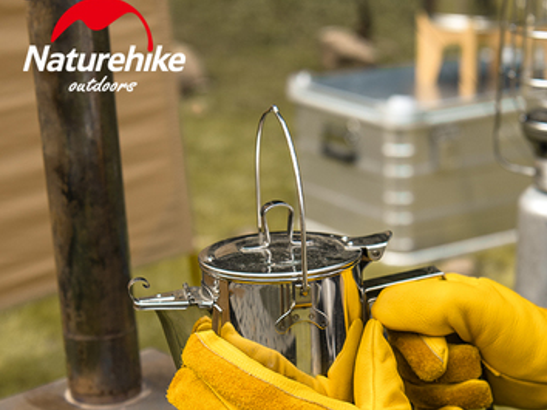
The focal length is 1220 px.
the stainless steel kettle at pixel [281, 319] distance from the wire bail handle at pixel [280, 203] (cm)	8.9
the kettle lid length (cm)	11.2
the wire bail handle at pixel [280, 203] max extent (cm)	13.2
